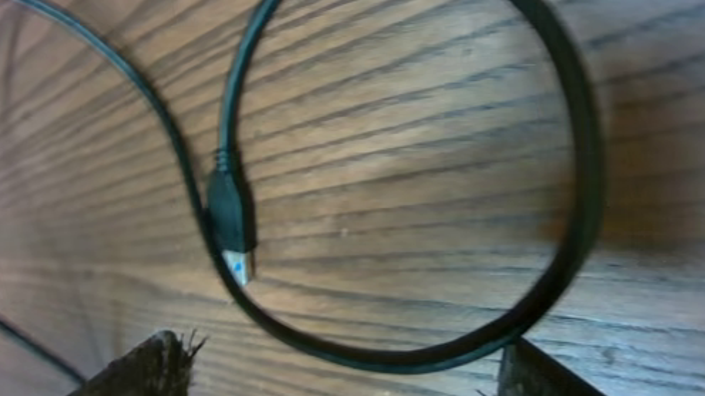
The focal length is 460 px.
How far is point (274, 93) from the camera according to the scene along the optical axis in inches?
5.80

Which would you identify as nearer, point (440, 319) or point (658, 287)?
point (658, 287)

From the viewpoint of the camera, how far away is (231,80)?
0.152 meters

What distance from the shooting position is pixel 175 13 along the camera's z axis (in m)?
0.158

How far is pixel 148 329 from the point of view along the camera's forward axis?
0.207 m

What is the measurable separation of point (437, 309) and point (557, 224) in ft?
0.142

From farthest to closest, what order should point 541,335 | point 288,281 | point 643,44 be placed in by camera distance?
point 288,281 → point 541,335 → point 643,44

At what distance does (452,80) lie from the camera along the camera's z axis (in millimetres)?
121

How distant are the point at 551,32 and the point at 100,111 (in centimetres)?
17.1

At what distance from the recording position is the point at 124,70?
17.2cm

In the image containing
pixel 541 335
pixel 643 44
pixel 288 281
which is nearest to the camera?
pixel 643 44

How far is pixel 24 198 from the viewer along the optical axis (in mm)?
230

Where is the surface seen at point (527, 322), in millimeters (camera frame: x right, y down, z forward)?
(48, 34, 126)

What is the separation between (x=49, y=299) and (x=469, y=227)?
229mm

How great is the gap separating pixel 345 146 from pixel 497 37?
0.172ft

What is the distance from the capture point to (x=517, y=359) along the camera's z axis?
3.37 inches

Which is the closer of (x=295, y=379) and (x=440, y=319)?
(x=440, y=319)

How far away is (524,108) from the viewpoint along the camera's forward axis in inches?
4.51

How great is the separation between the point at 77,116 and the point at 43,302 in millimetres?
114

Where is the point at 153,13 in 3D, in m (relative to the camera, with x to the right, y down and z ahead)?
(-0.071, -0.066, 0.163)

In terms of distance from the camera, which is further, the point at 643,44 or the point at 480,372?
the point at 480,372

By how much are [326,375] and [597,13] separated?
0.452ft

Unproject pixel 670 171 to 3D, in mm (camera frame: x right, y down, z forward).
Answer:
(72, -6, 104)
